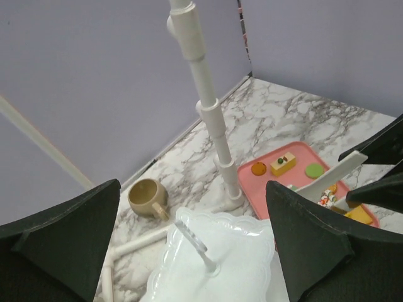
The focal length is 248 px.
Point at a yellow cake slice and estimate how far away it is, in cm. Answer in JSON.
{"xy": [283, 164], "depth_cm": 63.8}
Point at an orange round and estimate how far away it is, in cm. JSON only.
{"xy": [259, 168], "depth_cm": 68.5}
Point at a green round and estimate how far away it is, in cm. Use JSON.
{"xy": [314, 170], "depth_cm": 63.4}
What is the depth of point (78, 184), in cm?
69.8
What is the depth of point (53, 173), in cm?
63.8
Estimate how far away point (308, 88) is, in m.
0.879
